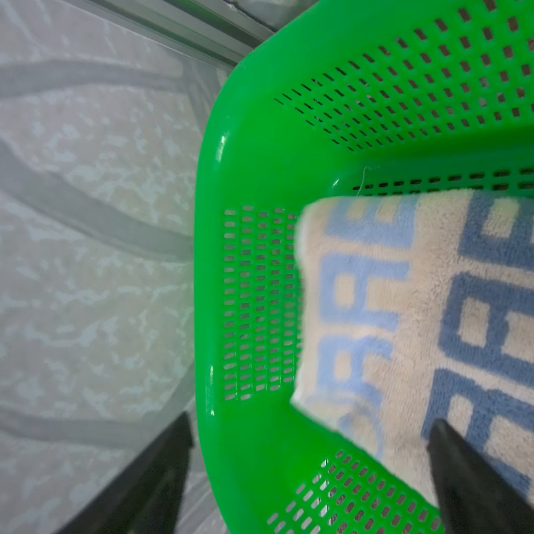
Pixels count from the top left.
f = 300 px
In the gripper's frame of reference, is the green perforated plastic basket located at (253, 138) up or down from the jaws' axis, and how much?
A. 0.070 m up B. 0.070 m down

A

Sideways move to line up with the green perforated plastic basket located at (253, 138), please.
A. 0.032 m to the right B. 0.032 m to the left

B

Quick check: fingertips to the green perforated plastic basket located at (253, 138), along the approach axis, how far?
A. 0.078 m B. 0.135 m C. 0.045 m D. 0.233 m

B

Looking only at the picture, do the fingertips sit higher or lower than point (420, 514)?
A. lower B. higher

B

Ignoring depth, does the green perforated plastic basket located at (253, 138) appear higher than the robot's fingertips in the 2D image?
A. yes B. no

A

